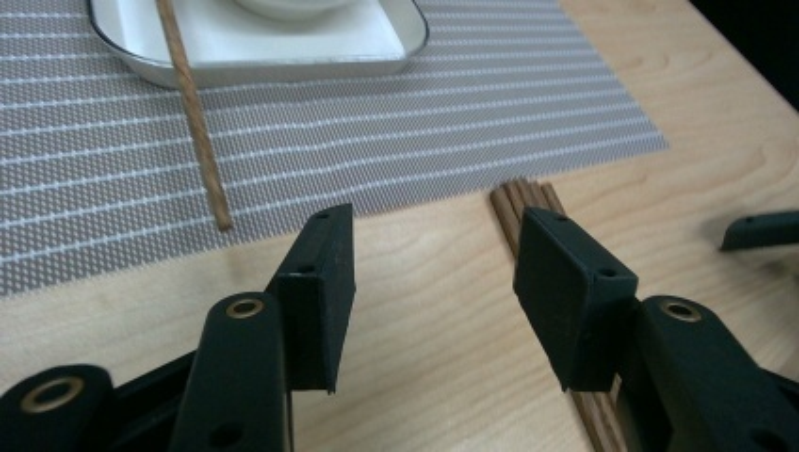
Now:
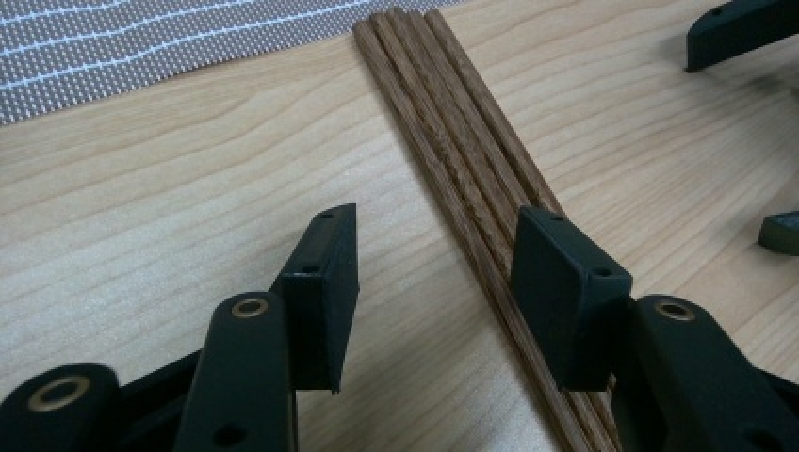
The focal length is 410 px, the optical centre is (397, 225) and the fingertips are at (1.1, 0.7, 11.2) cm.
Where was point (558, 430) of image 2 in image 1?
out of view
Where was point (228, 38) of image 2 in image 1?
[404, 185]
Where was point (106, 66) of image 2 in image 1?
[320, 199]
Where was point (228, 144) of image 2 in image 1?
[406, 275]
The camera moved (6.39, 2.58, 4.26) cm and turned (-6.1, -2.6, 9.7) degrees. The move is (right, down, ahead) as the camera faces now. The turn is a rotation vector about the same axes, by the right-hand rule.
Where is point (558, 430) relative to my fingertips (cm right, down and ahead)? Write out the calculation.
Same point in image 1: out of view, so can't triangulate
Depth by eye ≈ 10.3 cm
Right of the camera = (x − centre x) × depth / focal length = (558 − 397) × 10.3 / 410 = 4.0 cm
Down from the camera = (y − centre y) × depth / focal length = (430 − 225) × 10.3 / 410 = 5.2 cm
Offset = (right, down, depth) − fingertips = (4.0, 5.2, 10.3) − (1.1, 0.7, 11.2) = (2.9, 4.5, -0.9) cm
Is that point where the fingertips would close? no
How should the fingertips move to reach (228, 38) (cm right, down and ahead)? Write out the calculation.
Same point in image 1: (404, 185)
Lens distortion: small
With the camera's turn undone = (404, 185) rotated by (6.1, 2.6, -9.7) degrees = (412, 138)
Parallax in x = 412 − 228 = 184 px
Pixels from centre = 412 − 397 = 15 px
Depth = (focal length × move right − pixels from centre × move ahead) / parallax = (410 × 6.39 − 15 × 4.26) / 184 = (2619.9 − 63.9) / 184 = 2556 / 184 = 13.9 cm
Right of the camera = (x − centre x) × depth / focal length = (228 − 397) × 13.9 / 410 = -5.7 cm
Down from the camera = (y − centre y) × depth / focal length = (38 − 225) × 13.9 / 410 = -6.3 cm
Offset = (right, down, depth) − fingertips = (-5.7, -6.3, 13.9) − (1.1, 0.7, 11.2) = (-6.8, -7.0, 2.7) cm
Is that point where the fingertips would close? no
